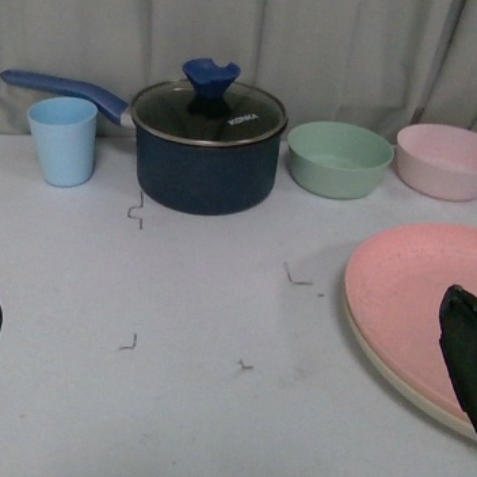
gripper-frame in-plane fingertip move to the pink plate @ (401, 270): Right 20.6 cm / down 24.2 cm.
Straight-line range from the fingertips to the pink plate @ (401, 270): 43.2 cm.
